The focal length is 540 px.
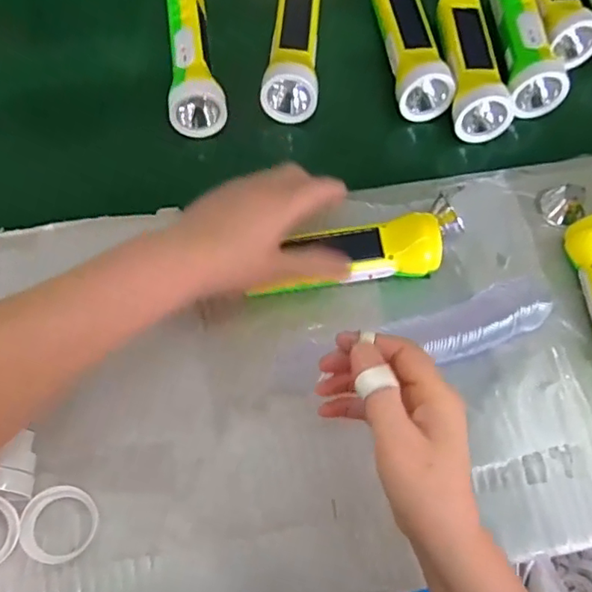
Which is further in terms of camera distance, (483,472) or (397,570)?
(483,472)

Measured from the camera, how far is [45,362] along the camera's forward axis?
0.997ft

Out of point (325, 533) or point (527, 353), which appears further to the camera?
point (527, 353)

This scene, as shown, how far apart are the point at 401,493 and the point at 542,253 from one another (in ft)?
0.93

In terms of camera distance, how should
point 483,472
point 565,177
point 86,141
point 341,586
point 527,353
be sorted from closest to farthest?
point 341,586, point 483,472, point 527,353, point 565,177, point 86,141

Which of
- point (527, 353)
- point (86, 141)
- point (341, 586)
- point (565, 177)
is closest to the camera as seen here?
point (341, 586)

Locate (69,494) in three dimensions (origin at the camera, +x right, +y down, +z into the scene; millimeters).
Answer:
(-167, 147, 376)

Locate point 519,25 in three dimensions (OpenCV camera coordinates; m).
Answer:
(0.199, -0.238, 0.530)

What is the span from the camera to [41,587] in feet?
1.12

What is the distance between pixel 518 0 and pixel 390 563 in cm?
51.2

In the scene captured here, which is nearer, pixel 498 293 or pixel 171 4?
pixel 498 293

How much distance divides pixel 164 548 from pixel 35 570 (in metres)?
0.09

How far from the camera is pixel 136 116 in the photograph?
80.4 centimetres

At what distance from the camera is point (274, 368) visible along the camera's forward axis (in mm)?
430

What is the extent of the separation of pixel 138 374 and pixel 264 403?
0.10m

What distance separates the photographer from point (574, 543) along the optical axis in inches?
15.22

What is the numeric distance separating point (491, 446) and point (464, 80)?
0.33 metres

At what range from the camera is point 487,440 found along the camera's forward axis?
41.7 centimetres

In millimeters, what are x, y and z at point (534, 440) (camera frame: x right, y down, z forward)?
(187, 116, 420)

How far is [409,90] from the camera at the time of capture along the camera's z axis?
0.52m

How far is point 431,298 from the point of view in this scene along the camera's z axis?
18.23 inches

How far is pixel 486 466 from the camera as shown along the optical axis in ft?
1.34

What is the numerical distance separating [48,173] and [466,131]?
55.7cm
